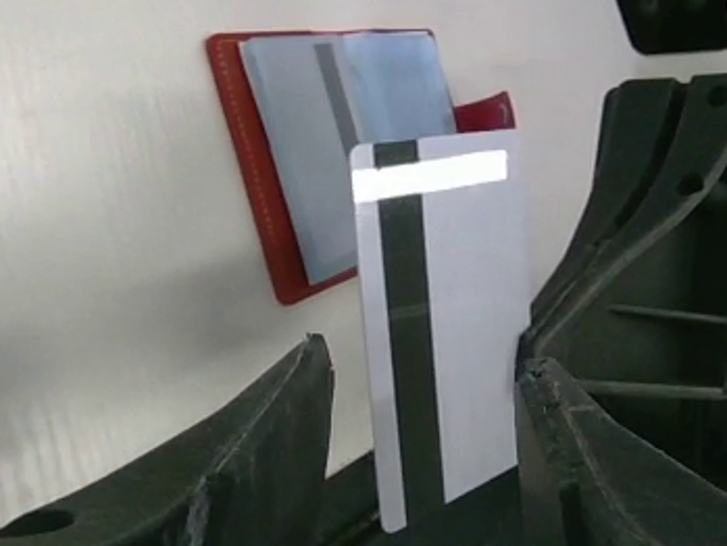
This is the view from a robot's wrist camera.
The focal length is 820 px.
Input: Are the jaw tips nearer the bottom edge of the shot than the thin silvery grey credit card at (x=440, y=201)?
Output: yes
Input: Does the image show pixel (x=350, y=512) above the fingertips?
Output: no
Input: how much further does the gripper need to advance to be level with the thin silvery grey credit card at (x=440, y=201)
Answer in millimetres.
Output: 47
